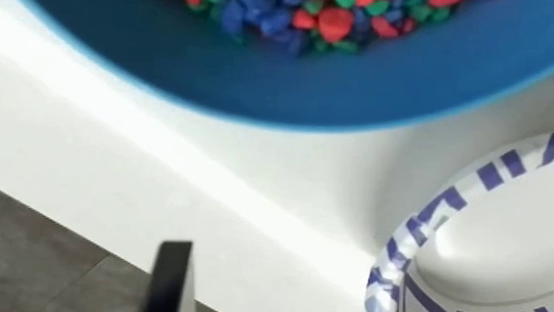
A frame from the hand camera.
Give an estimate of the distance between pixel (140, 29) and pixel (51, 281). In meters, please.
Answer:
1.493
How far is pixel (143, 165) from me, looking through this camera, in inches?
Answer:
10.4
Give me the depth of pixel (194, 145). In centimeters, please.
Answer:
26.2
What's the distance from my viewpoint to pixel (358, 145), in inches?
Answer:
10.7
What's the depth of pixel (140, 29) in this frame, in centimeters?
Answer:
16.8
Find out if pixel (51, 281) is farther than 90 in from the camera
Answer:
No
